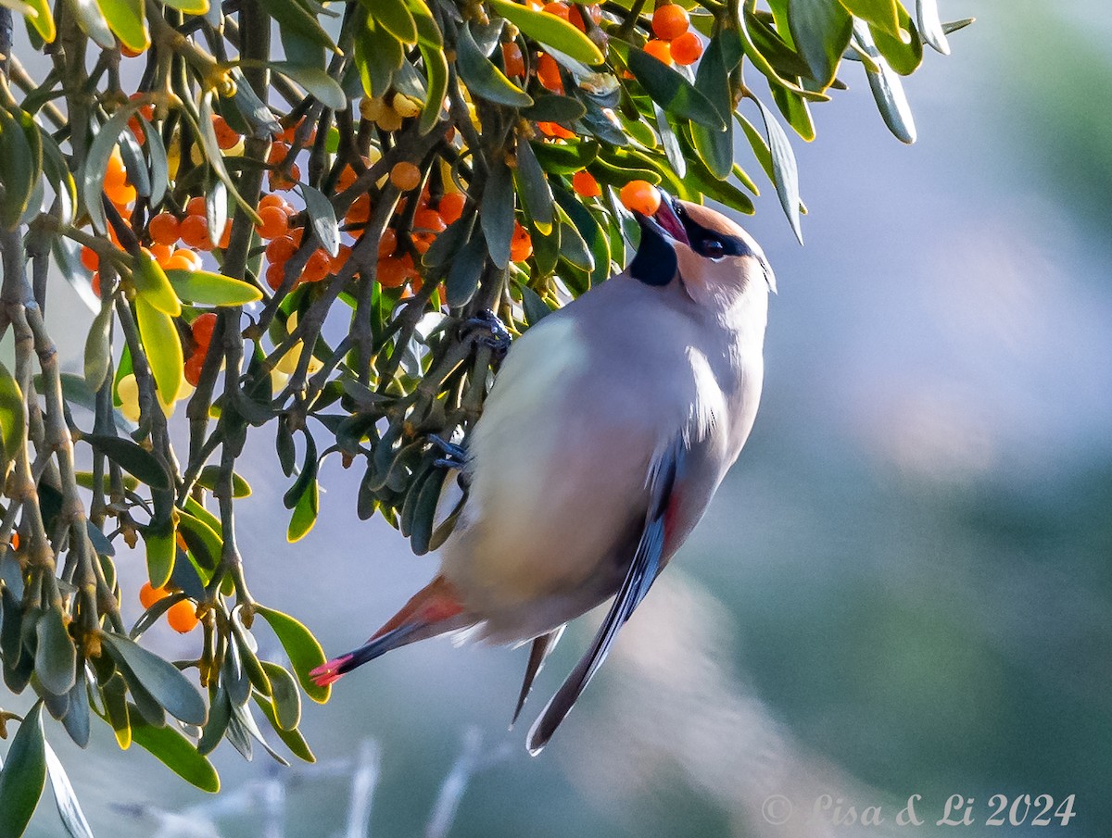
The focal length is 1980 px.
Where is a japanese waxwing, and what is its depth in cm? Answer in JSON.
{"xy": [597, 449], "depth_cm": 49.7}
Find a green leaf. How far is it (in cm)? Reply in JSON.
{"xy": [783, 169], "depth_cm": 43.2}
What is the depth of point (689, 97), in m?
0.408
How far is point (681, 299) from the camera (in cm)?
52.5
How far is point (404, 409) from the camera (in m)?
0.429
